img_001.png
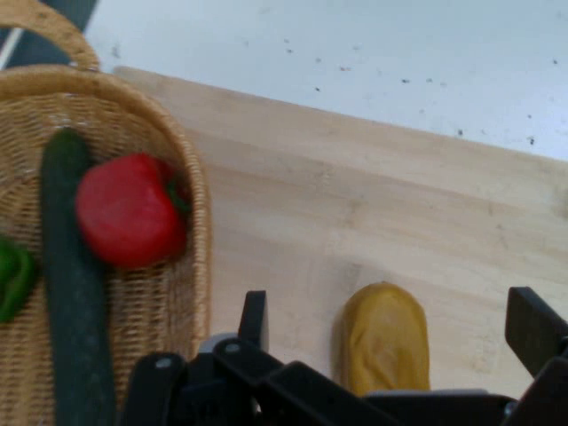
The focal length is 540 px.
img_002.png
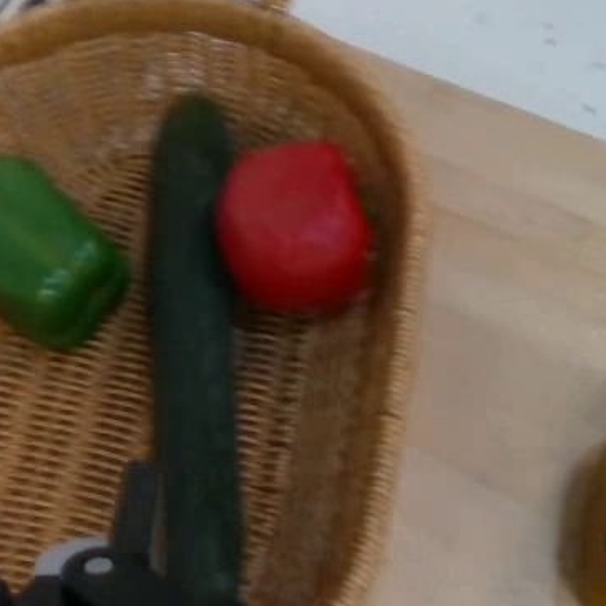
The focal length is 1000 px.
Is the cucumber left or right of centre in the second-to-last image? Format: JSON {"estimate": "left"}
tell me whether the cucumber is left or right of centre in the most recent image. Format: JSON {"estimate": "left"}
